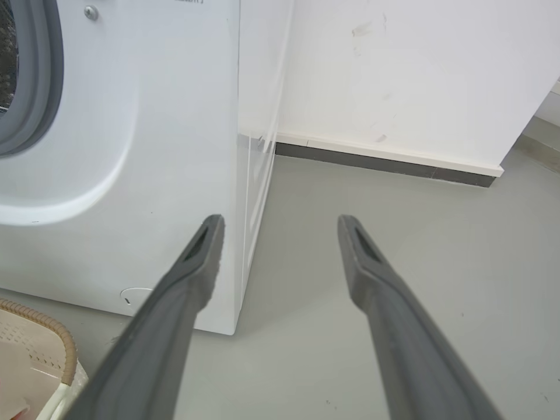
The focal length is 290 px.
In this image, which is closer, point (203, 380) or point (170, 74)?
point (170, 74)

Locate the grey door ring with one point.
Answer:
[41, 87]

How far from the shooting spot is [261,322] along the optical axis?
522mm

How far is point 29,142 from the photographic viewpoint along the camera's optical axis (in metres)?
0.266

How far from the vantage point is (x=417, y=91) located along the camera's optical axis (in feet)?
2.467

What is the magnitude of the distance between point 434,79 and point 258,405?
2.677 ft

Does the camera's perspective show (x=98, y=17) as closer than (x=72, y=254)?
Yes

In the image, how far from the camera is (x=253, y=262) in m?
0.620

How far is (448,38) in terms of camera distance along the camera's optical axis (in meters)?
0.667

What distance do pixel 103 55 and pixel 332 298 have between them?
52.4cm

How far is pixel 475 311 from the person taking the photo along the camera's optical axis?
1.901 ft

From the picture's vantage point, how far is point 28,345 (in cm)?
37.5

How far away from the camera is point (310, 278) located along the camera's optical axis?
1.974 feet

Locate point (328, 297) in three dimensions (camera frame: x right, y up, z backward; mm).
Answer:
(96, -174, -572)

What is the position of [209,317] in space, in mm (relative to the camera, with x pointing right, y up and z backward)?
(-107, -163, -437)

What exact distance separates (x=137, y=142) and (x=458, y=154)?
2.994ft

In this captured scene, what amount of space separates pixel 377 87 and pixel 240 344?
2.297ft

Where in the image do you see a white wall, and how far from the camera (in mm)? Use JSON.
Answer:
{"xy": [400, 76], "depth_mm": 732}

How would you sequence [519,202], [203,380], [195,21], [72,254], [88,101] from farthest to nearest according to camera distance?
[519,202] > [203,380] > [72,254] > [88,101] > [195,21]
